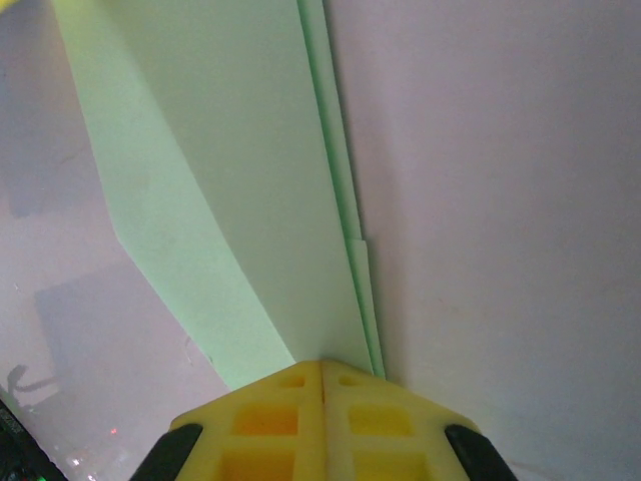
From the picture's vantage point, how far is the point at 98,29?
0.11 m

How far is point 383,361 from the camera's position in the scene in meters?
0.08

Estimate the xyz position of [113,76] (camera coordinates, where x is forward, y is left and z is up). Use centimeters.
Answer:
(10.8, 5.7, 4.6)

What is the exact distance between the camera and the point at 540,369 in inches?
2.48

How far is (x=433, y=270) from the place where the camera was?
0.07 m

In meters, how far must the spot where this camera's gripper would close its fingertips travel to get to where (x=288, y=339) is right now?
0.01

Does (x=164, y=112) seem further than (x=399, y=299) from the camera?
Yes

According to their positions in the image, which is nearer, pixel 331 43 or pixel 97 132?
pixel 331 43

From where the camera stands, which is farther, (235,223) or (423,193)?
(235,223)

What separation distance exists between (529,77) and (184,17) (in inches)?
2.78

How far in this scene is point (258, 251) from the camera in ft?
0.30

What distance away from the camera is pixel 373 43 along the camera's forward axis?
0.210 ft

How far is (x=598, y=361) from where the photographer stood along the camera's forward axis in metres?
0.06

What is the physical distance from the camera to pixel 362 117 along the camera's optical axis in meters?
0.07

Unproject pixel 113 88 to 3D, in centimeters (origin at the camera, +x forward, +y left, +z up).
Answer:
(11.0, 5.8, 4.3)

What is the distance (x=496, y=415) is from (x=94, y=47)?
134 mm

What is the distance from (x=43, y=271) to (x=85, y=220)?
2.74 inches

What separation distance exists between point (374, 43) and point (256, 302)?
6.4 cm

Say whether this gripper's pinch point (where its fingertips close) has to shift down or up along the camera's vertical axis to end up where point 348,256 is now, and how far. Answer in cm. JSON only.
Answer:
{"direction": "up", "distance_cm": 3.1}

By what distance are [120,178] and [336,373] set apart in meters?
0.09

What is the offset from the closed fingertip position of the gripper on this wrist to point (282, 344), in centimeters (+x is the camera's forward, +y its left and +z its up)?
(0.4, 1.0, 0.8)

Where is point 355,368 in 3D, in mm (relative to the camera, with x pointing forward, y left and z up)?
(86, -8, -28)

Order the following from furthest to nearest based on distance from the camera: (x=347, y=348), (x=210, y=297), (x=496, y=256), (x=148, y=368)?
1. (x=148, y=368)
2. (x=210, y=297)
3. (x=347, y=348)
4. (x=496, y=256)

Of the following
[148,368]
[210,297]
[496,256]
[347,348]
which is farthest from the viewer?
[148,368]

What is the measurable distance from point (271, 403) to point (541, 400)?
46 mm

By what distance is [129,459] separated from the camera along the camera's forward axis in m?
0.20

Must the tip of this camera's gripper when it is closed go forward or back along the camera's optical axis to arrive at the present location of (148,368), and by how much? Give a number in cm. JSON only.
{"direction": "forward", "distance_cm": 5.8}
